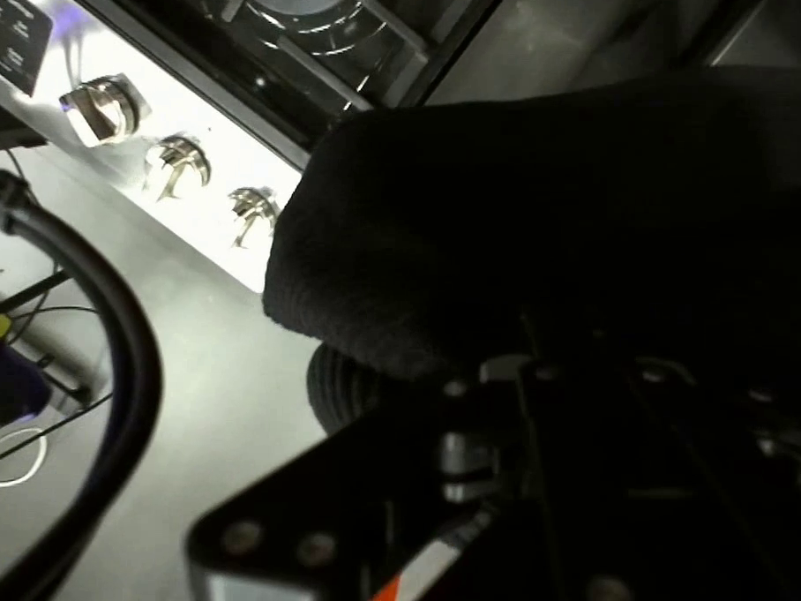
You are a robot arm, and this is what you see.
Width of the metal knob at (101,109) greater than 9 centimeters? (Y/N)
N.
